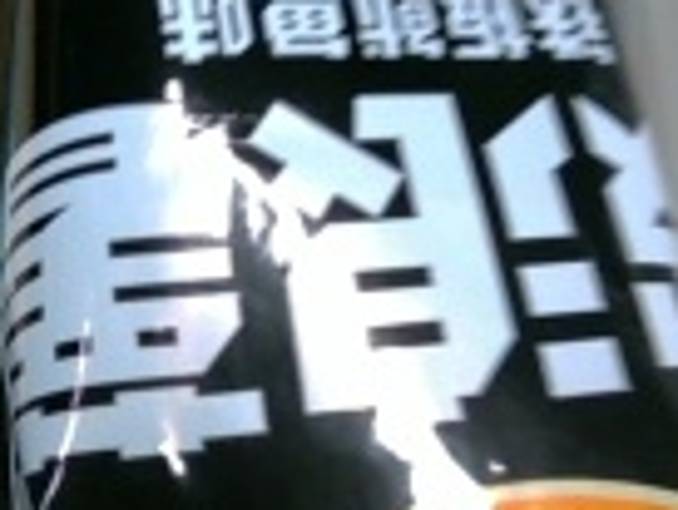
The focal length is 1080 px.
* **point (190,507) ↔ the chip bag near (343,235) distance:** 19 mm
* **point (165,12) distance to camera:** 71 mm
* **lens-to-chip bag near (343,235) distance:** 67 mm
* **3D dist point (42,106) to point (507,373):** 34 mm
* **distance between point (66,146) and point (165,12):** 12 mm
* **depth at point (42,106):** 69 mm
